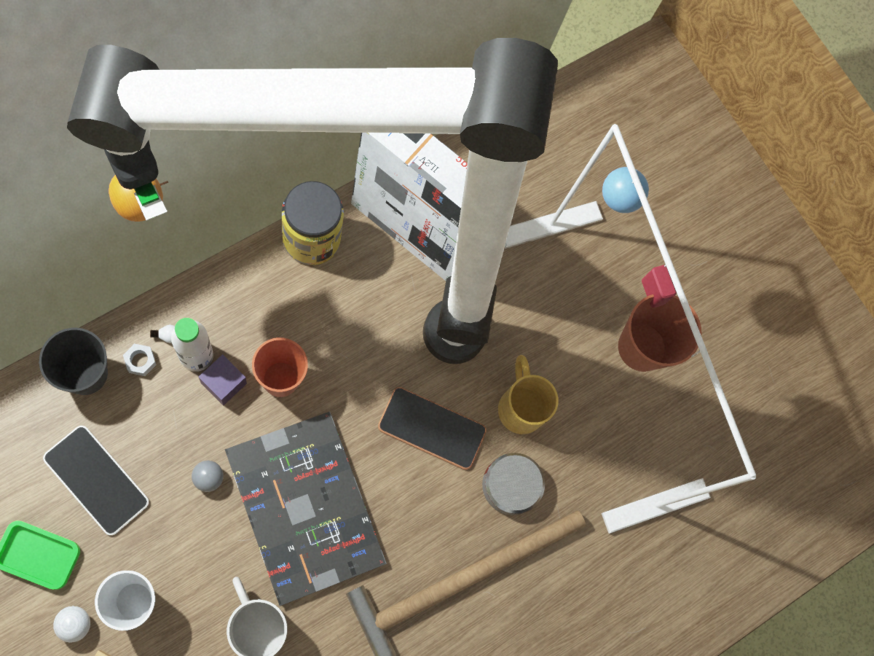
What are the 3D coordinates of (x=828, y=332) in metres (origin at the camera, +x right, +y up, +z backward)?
(0.601, -0.006, -1.728)

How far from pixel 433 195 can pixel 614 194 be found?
0.756ft

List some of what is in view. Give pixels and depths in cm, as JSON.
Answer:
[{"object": "cup", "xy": [658, 336], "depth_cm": 144.3}, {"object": "cube", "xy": [222, 380], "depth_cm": 155.0}]

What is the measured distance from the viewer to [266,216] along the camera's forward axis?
2.214m

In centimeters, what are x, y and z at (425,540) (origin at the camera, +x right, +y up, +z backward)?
(-1.6, -29.7, -157.5)

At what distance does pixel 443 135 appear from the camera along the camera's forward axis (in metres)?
1.730

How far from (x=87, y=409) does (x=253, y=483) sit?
0.836 feet

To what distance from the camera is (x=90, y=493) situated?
152.7 cm

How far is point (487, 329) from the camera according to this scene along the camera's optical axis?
1506 millimetres

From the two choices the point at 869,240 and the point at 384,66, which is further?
the point at 384,66

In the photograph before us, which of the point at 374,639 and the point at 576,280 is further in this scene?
the point at 576,280

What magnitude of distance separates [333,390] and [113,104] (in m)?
0.665

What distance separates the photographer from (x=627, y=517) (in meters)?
1.606

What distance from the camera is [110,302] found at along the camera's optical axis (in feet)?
7.026

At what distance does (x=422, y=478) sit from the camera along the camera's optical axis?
1596mm

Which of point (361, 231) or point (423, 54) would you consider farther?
point (423, 54)

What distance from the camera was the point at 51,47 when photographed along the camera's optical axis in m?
1.275

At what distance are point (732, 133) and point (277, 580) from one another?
984mm
